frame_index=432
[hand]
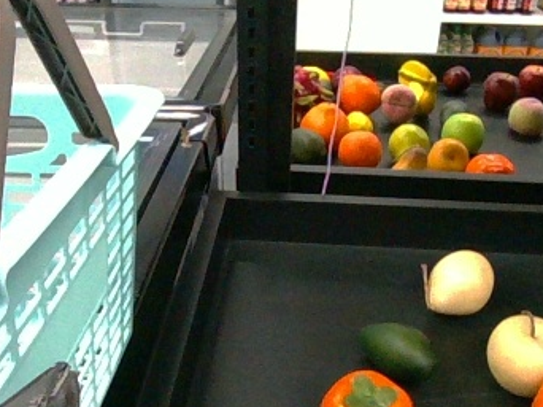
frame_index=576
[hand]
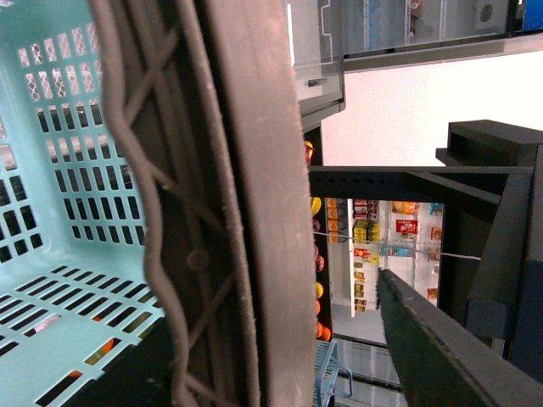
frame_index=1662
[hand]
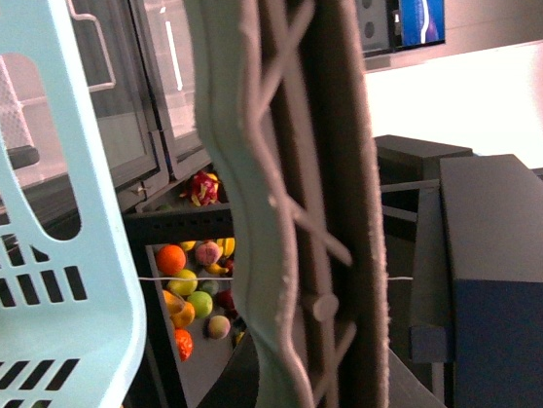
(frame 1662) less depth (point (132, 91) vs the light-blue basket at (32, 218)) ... the light-blue basket at (32, 218)
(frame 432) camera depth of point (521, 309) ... 800 millimeters
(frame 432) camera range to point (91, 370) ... 378 millimeters
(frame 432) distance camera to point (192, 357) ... 665 millimeters
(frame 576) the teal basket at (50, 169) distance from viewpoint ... 307 millimeters
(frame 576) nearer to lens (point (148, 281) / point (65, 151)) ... point (148, 281)
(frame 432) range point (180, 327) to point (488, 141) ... 921 millimeters
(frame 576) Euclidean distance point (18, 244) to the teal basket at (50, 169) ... 71 millimeters
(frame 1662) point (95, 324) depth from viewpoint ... 238 millimeters
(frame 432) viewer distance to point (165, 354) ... 612 millimeters
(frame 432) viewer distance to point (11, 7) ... 247 millimeters
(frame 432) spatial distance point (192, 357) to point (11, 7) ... 481 millimeters
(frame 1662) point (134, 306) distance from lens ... 236 millimeters
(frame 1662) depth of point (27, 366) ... 215 millimeters
